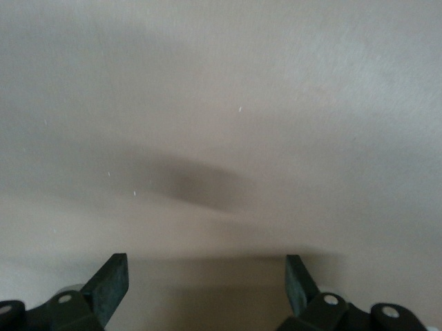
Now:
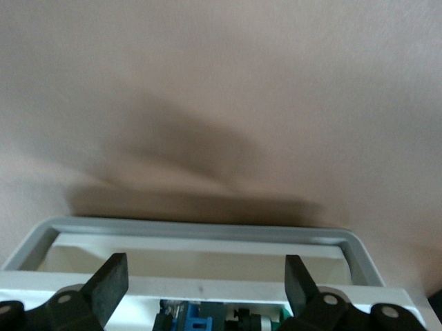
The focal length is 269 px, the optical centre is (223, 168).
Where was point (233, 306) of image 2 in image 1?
out of view
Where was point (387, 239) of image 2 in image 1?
out of view
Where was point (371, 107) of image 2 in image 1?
[348, 269]
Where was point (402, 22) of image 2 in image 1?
[353, 224]
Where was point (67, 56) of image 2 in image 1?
[136, 262]
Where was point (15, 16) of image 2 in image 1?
[105, 246]
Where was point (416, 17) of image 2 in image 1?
[361, 222]
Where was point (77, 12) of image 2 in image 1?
[145, 240]
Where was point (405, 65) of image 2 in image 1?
[362, 244]
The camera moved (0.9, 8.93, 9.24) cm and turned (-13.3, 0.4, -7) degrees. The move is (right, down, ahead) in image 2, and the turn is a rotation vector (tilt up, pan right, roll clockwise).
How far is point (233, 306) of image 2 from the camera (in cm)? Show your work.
Same point in image 1: out of view, so can't triangulate
Depth ~ 15.9 cm
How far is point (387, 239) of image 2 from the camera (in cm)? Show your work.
Same point in image 1: out of view, so can't triangulate
Depth ~ 24.9 cm
